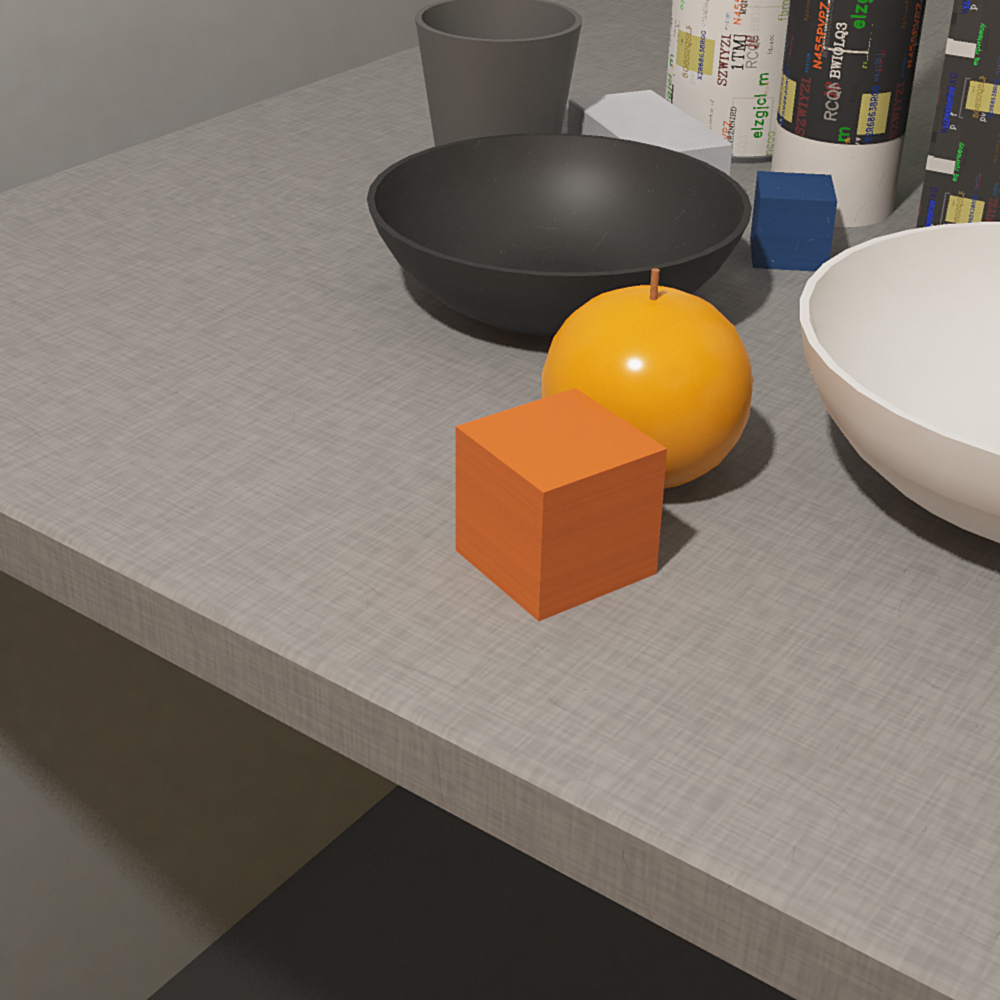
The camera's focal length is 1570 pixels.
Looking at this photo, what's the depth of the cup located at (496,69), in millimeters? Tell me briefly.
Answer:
Measured from the camera, the cup located at (496,69) is 710 mm away.
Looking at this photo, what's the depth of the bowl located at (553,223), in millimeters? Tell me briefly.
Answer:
Measured from the camera, the bowl located at (553,223) is 701 mm away.
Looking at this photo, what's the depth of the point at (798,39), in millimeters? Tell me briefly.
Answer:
Measured from the camera, the point at (798,39) is 707 mm away.
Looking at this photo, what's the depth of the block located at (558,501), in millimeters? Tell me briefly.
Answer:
Measured from the camera, the block located at (558,501) is 452 mm away.
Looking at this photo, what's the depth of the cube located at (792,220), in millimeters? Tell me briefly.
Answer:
Measured from the camera, the cube located at (792,220) is 681 mm away.
